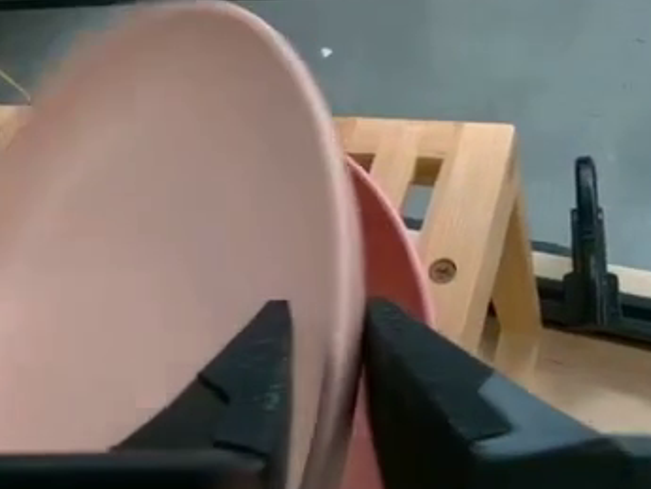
What's the depth of the pink plate seen at (163, 238) in this frame? (Unit: cm) Just the number.
17.1
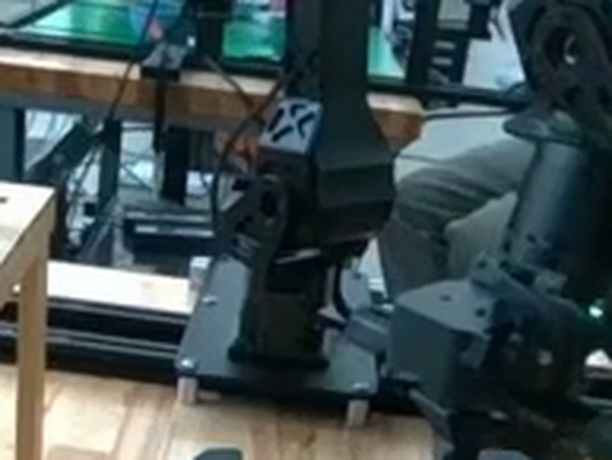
What's the depth of pixel (543, 77) in this frame? (Unit: cm) Just the number.
44.4
